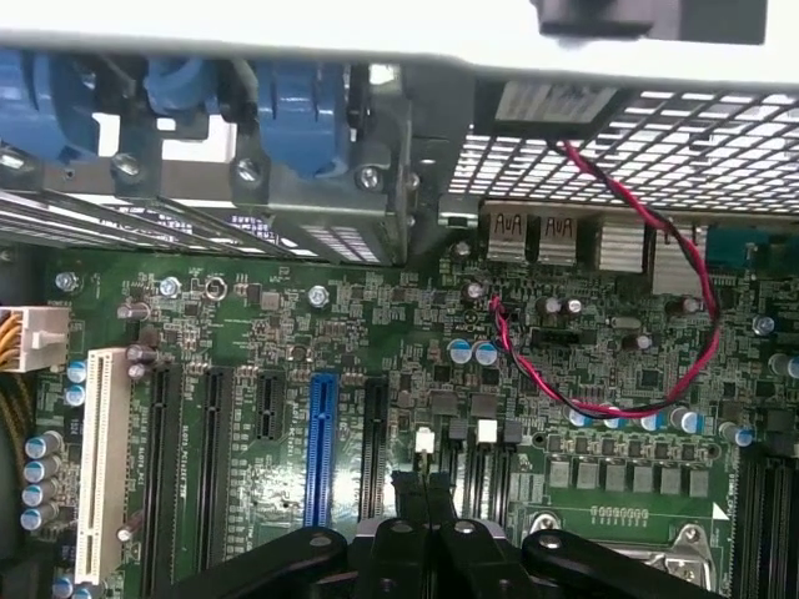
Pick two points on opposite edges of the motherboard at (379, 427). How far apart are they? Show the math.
Real span: about 28.1 cm
Endpoints: (38, 423), (763, 433)
Span in the image = sqrt((763 - 38)^2 + (433 - 423)^2) = 725 px
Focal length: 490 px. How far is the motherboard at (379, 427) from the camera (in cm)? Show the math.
Depth = focal length * real span / span in the image = 490 * 28.1 / 725 = 19.0 cm
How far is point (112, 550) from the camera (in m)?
0.185
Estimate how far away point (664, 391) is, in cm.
18.8
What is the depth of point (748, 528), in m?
0.185
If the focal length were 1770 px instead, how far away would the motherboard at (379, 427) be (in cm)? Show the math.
Depth = focal length * real span / span in the image = 1770 * 28.1 / 725 = 68.6 cm
